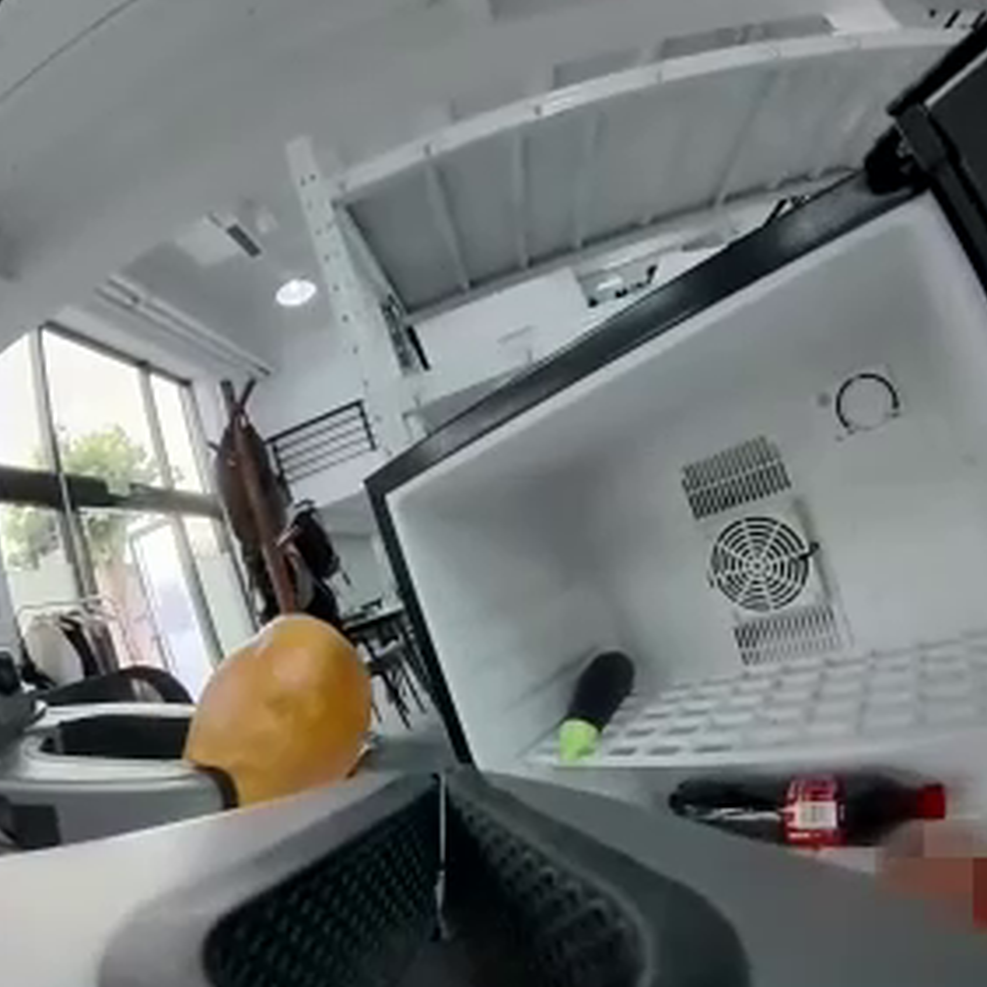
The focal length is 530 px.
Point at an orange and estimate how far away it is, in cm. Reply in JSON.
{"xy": [281, 715], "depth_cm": 17.9}
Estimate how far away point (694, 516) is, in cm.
43.7
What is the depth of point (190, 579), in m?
5.436
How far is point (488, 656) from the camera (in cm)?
41.6
